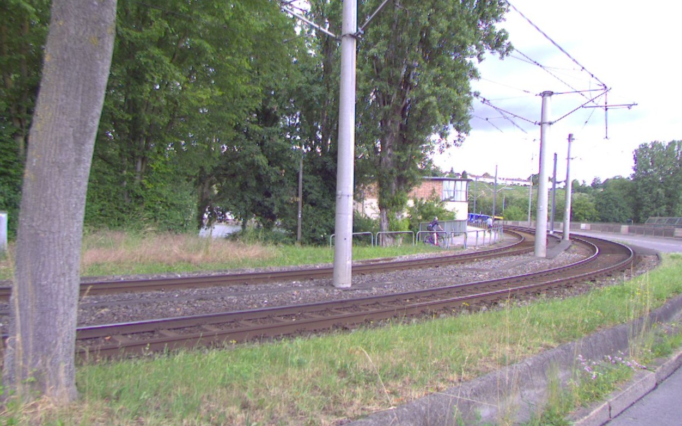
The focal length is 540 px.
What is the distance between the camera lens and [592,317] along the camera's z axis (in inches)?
261

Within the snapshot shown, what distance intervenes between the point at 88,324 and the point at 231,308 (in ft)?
7.76

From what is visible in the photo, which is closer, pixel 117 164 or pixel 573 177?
pixel 117 164

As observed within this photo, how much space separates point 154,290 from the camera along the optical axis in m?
9.75

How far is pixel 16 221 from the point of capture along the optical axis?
15402mm

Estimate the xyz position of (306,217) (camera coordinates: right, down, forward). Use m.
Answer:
(-1.97, 0.23, 29.78)

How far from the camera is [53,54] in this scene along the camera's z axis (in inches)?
110

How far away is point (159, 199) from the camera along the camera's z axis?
61.6 ft

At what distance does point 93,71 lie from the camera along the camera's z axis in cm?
283

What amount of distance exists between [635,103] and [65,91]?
2243 centimetres

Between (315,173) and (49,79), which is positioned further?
(315,173)

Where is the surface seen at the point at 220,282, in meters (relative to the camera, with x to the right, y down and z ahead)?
(-2.57, 1.43, 11.33)

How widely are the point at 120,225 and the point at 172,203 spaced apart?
7.01 feet

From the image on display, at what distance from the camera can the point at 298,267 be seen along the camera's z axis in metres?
16.0

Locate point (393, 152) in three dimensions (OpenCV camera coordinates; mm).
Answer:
(2656, -3032, 28299)

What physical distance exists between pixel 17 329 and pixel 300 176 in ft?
75.7

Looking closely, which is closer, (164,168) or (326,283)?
(326,283)

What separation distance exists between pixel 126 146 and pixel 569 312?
1472 cm

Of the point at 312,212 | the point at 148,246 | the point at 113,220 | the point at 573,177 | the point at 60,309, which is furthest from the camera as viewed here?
the point at 573,177

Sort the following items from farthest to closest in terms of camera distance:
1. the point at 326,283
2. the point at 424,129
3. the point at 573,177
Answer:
the point at 573,177 > the point at 424,129 > the point at 326,283

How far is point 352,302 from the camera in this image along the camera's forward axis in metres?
10.00

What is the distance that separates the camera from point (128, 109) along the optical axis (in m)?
18.4

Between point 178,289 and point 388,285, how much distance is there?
5139 millimetres
